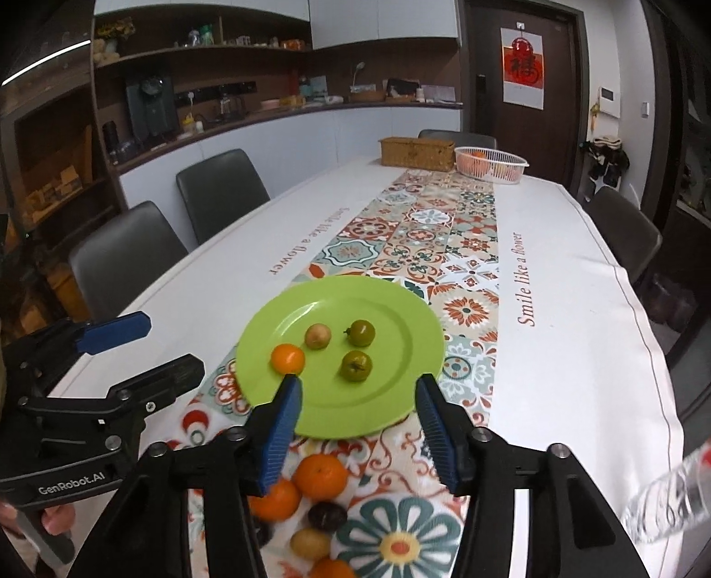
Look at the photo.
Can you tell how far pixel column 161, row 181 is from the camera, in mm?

Close to 805 mm.

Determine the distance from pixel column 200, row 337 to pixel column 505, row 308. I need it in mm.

Straight line: 401 mm.

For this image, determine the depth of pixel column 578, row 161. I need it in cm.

I'd say 144.8 cm.

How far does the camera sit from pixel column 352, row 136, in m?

The camera is 1.815 m from pixel column 352, row 136.

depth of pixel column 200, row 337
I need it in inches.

The camera is 13.0 in from pixel column 200, row 337.

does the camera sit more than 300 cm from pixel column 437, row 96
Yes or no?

no

